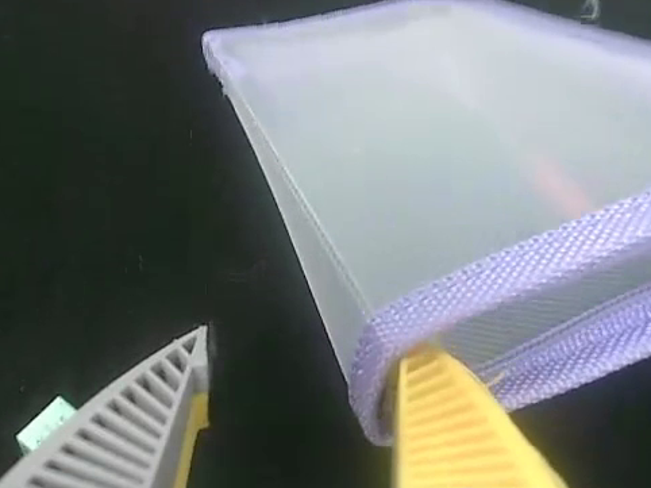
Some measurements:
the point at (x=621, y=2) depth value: 387 mm
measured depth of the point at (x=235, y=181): 259 mm
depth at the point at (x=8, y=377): 195 mm
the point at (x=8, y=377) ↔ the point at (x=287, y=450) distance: 94 mm
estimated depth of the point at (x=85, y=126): 263 mm
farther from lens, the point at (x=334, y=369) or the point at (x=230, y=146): The point at (x=230, y=146)
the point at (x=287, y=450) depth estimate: 198 mm
